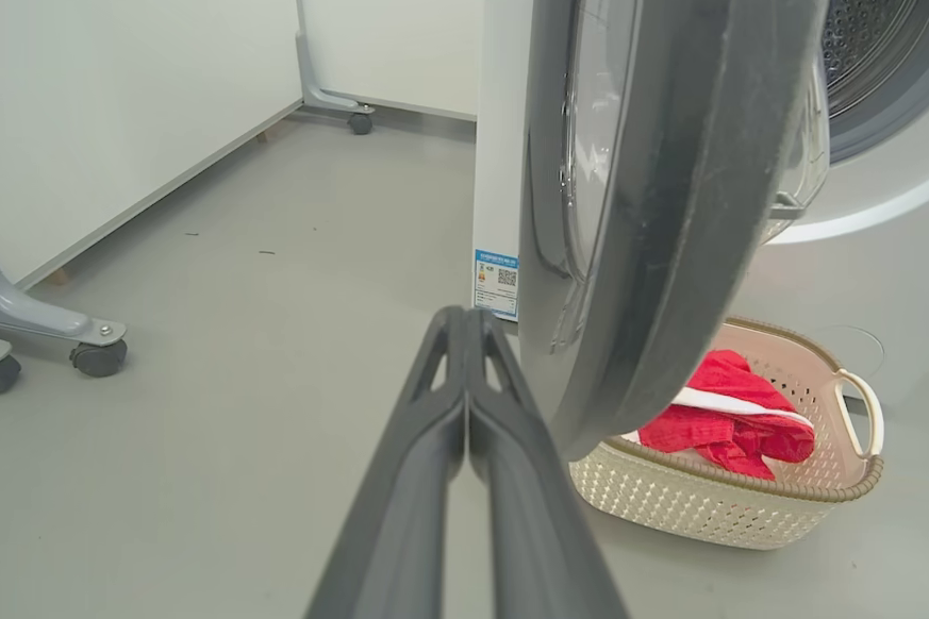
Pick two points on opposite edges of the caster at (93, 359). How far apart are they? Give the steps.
Real size: about 6.3 cm
Opposite edges: (72, 362), (125, 357)
Size in the image = sqrt((125 - 72)^2 + (362 - 357)^2) = 53 px
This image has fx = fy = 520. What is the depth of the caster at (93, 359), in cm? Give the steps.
Depth = focal length * real size / size in the image = 520 * 6.3 / 53 = 61.8 cm
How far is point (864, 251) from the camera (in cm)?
53.2
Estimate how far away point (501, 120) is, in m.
0.592
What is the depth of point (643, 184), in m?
0.116
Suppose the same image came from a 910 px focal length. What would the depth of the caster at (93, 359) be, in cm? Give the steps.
Depth = focal length * real size / size in the image = 910 * 6.3 / 53 = 108.2 cm
